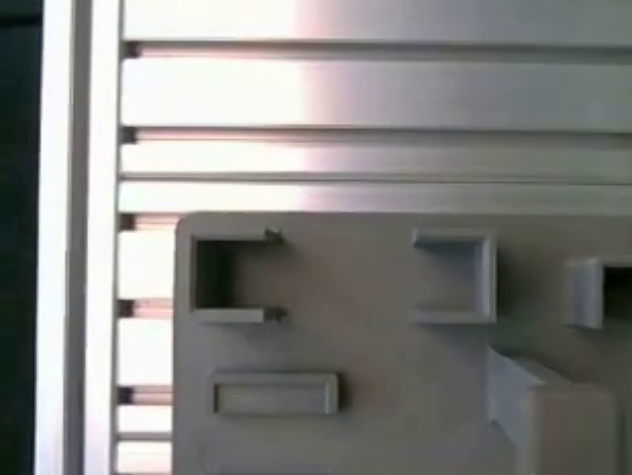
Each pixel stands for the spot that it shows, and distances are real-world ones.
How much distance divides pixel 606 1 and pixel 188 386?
26.0 centimetres

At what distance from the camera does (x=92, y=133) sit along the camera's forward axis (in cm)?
38.5

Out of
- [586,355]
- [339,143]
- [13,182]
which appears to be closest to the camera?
[586,355]

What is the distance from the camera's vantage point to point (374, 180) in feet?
1.22

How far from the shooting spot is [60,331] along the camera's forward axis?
38.1 cm

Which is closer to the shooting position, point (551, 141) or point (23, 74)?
point (551, 141)

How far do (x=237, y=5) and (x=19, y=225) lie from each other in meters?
0.97

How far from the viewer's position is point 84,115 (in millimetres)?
389

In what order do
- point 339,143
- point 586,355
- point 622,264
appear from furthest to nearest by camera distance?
1. point 339,143
2. point 586,355
3. point 622,264

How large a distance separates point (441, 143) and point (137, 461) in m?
0.20

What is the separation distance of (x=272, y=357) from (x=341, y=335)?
0.03 metres

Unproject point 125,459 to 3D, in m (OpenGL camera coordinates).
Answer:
(-0.086, -0.102, -0.377)

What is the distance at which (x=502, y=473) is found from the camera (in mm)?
353

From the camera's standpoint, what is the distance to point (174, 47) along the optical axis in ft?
1.26

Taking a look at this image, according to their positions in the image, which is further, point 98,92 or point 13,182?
point 13,182

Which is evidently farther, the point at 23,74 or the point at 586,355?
the point at 23,74

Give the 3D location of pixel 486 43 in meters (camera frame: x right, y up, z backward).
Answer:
(0.079, 0.089, -0.369)

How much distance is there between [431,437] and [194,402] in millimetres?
107

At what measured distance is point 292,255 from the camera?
1.206 feet

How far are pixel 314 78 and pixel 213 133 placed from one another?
0.175ft

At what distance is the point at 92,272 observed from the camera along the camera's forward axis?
382 mm

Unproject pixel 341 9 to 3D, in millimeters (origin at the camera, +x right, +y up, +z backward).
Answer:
(12, 105, -376)

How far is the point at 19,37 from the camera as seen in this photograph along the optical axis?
1274mm
